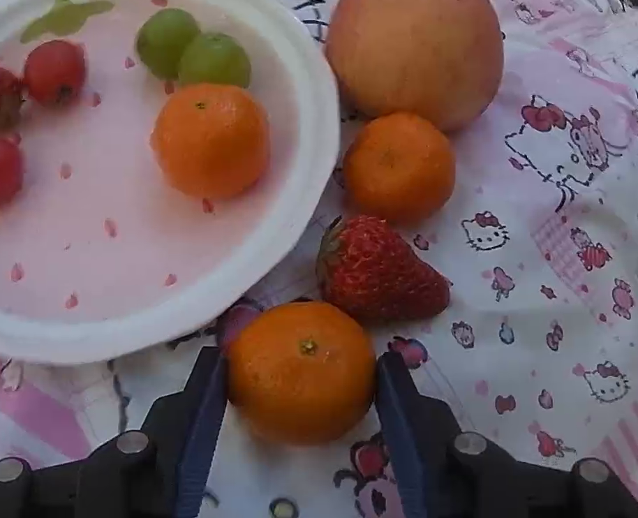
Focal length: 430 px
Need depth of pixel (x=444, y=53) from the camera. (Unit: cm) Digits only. 14.1
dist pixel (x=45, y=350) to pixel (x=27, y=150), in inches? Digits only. 4.0
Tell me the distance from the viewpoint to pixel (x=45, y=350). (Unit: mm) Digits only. 110
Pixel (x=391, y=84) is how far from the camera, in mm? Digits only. 153
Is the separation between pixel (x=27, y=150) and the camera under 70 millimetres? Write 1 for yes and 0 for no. 0
